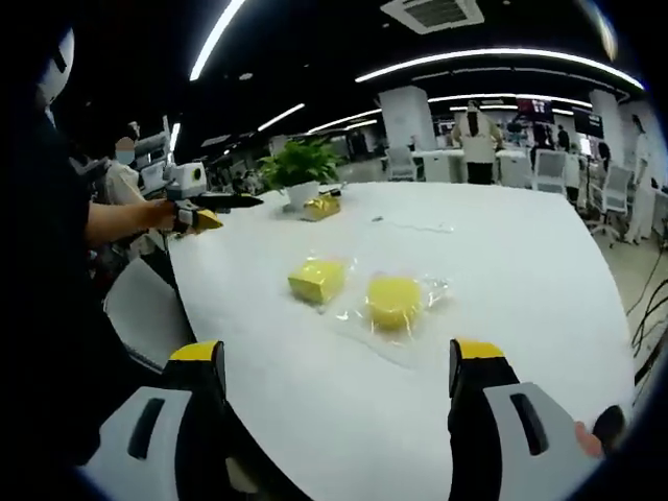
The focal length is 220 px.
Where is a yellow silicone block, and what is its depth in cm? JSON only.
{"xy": [316, 282], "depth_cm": 36.3}
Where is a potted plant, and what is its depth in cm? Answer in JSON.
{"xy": [305, 164], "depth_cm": 89.3}
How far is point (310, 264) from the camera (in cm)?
42.7
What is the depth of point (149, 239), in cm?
94.7
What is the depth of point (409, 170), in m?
3.18
